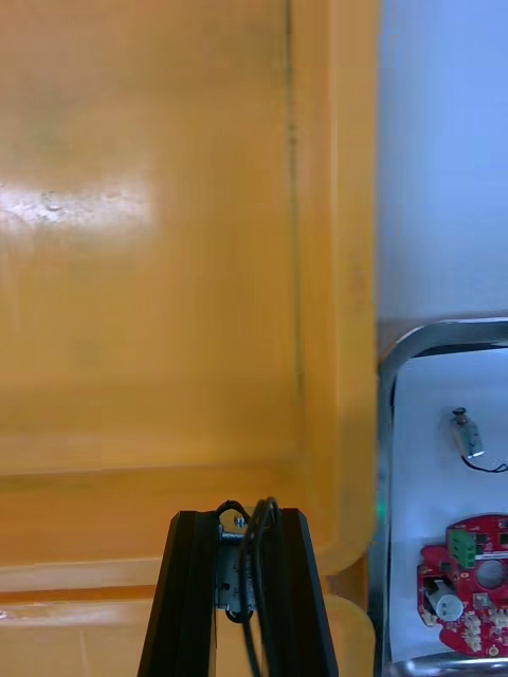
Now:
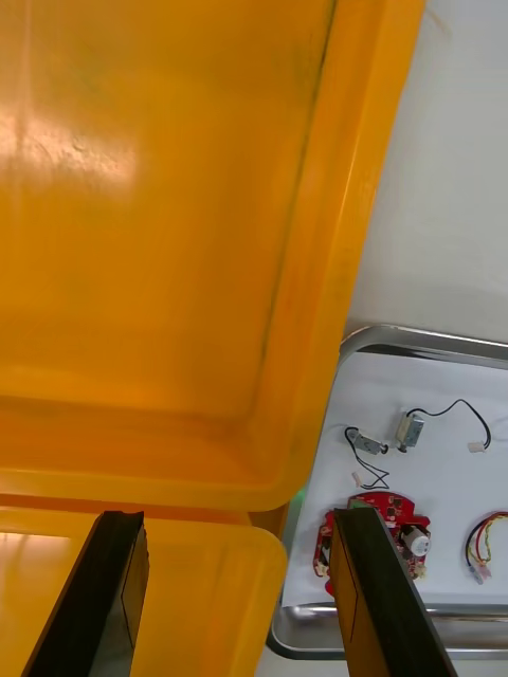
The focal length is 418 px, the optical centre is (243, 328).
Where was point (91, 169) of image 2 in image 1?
[69, 227]
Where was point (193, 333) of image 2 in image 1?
[217, 374]
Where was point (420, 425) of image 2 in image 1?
out of view
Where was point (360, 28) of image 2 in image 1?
out of view
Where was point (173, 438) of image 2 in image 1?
[216, 495]
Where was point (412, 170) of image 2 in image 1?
[434, 125]
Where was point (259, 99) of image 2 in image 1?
[227, 99]
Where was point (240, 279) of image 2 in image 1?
[255, 304]
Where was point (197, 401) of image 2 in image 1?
[240, 446]
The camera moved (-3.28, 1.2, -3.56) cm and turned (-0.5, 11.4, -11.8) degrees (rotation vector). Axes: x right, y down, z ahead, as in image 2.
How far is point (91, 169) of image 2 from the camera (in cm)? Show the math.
Same point in image 1: (69, 227)
Lens distortion: small
Corrected for the turn = (69, 227) rotated by (0.5, -11.4, 11.8) degrees = (-10, 166)
Shift in x = -10 - 91 = -101 px
Pixels from centre = -10 - 243 = -253 px
Depth = (focal length · move right - pixels from centre · move ahead) / shift = (418 · (-3.28) - (-253) · (-3.56)) / (-101) = (-1371.04 - 900.68) / (-101) = -2271.72 / (-101) = 22.5 cm
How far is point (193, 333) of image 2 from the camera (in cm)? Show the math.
Same point in image 1: (217, 374)
Lens distortion: small
Corrected for the turn = (217, 374) rotated by (0.5, -11.4, 11.8) degrees = (123, 357)
Shift in x = 123 - 193 = -70 px
Pixels from centre = 123 - 243 = -120 px
Depth = (focal length · move right - pixels from centre · move ahead) / shift = (418 · (-3.28) - (-120) · (-3.56)) / (-70) = (-1371.04 - 427.2) / (-70) = -1798.24 / (-70) = 25.7 cm
